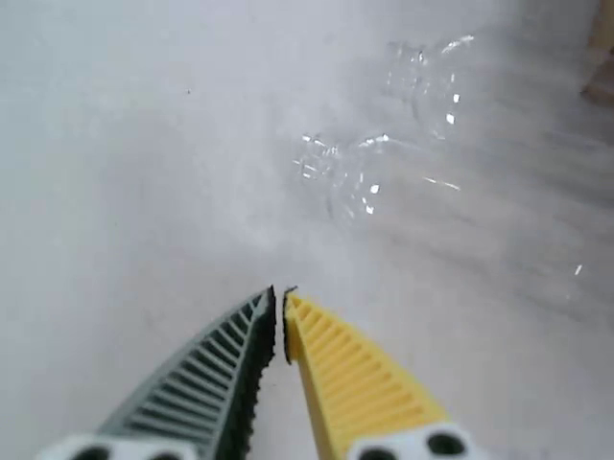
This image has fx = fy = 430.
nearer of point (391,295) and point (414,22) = point (391,295)
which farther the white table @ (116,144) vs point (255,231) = the white table @ (116,144)
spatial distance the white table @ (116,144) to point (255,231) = 8.5cm
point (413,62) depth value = 17.9cm
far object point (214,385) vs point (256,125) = point (256,125)
